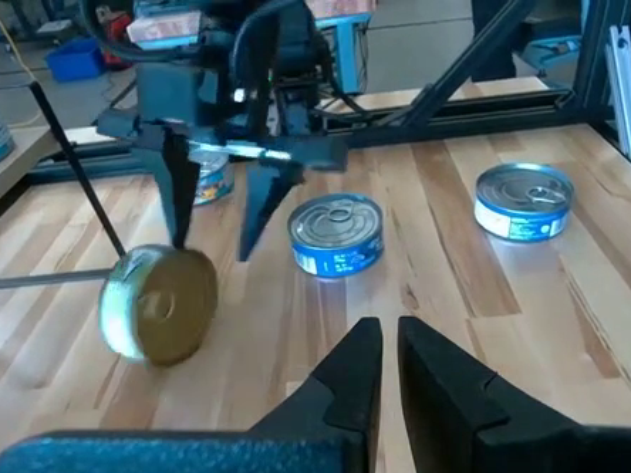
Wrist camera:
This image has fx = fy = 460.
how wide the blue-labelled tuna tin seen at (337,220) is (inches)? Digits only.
3.1

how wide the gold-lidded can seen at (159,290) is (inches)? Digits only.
3.3

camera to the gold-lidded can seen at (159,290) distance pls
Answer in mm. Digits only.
311

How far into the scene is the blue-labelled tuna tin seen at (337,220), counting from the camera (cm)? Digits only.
41.0

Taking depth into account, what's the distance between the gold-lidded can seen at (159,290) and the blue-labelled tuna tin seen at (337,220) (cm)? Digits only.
16.3

